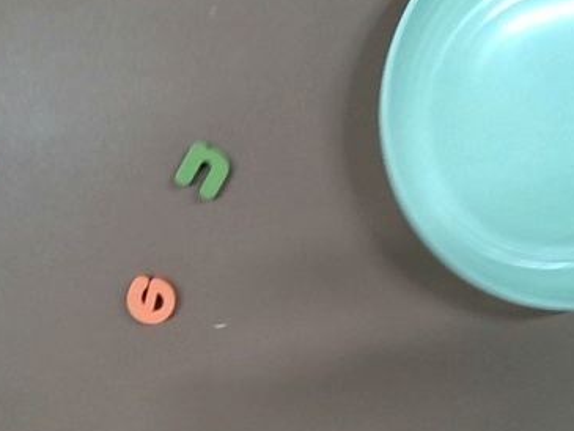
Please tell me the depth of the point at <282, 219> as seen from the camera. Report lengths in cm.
32.6cm
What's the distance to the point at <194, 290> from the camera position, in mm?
325mm
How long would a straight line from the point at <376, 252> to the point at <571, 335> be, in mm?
116mm
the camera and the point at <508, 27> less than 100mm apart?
no
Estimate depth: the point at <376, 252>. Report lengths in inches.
13.1in
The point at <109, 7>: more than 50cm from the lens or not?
no
